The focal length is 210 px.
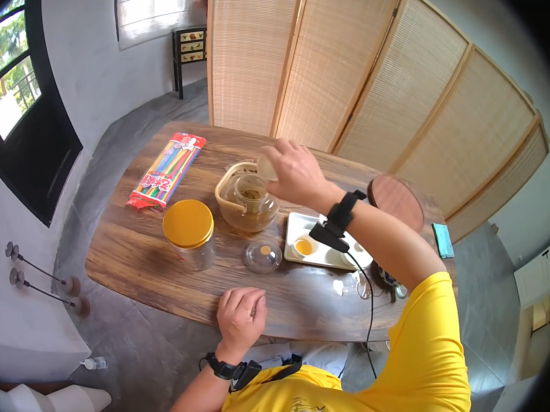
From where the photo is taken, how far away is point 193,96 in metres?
2.005

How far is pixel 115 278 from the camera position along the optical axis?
0.358m

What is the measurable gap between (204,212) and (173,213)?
53 mm

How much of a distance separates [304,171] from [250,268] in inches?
9.60

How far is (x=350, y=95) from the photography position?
2.869ft

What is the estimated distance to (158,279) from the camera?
0.388m

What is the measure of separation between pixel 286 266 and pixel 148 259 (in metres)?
0.320

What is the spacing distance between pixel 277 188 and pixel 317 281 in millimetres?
246

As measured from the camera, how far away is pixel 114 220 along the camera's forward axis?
444 millimetres

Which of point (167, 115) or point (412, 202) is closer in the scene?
point (412, 202)

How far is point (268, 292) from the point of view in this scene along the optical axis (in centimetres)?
43.0

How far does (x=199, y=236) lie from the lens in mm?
313

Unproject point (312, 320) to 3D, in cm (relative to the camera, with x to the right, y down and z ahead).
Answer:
(8.8, 25.0, 41.3)

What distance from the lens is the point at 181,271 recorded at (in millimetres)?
412

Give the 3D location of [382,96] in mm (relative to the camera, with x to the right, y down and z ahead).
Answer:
(529, -528, 826)

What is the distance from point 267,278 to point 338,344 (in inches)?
15.56

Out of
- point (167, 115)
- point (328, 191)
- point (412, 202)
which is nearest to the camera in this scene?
point (328, 191)

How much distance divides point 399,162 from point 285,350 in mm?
1266

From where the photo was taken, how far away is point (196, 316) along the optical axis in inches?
14.33

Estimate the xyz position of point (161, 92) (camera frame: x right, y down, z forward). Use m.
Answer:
(-1.146, -1.211, 1.738)

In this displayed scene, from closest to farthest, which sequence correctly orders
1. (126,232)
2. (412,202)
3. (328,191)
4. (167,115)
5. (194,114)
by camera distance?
(328,191) < (126,232) < (412,202) < (167,115) < (194,114)

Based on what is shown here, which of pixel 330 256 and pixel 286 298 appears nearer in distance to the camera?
pixel 286 298

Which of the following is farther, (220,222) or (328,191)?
(220,222)
